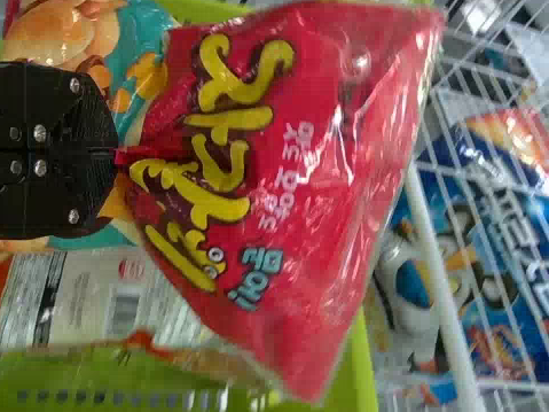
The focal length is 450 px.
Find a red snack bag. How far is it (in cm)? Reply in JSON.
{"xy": [288, 163], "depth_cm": 16.4}
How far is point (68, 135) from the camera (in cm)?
15.0
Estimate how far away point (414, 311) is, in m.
0.468
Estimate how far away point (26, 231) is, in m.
0.125
